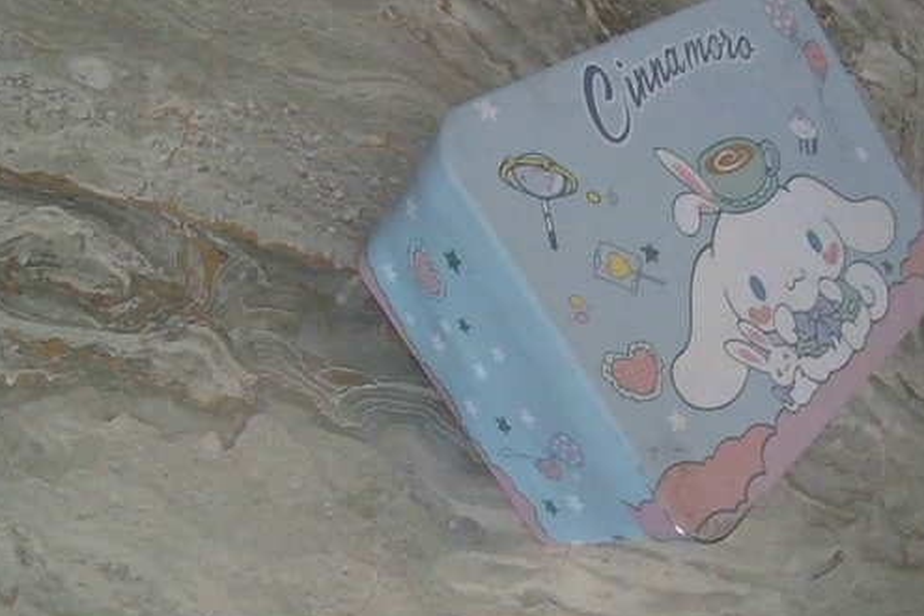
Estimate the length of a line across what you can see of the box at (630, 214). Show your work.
True size ≈ 12.8 cm
Edges: (544, 70), (785, 472)
Size in the image = √((785 − 544)² + (472 − 70)²) = 469 px
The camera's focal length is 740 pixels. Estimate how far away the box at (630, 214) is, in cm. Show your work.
Depth = focal length × true size / size in the image = 740 × 12.8 / 469 = 20.2 cm
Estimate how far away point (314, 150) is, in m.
0.240
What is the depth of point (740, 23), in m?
0.237
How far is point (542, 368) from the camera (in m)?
0.190
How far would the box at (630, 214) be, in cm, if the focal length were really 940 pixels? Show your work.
Depth = focal length × true size / size in the image = 940 × 12.8 / 469 = 25.7 cm
